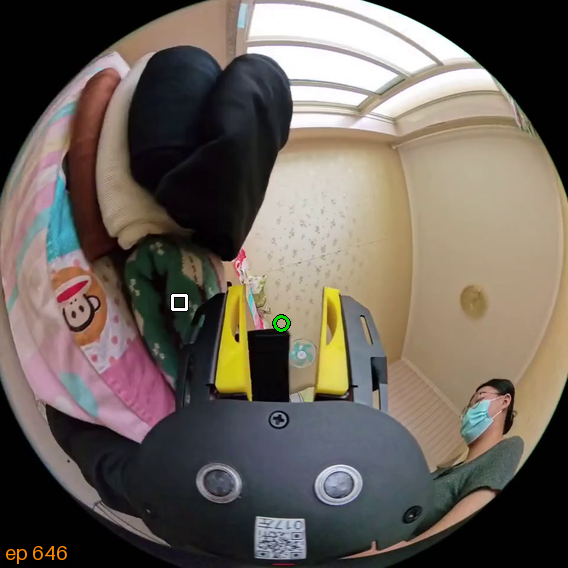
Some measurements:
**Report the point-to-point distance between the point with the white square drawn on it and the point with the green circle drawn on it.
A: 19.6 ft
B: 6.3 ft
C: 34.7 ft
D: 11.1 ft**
B

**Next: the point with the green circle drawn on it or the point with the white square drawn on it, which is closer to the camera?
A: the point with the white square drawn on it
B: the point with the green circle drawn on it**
A

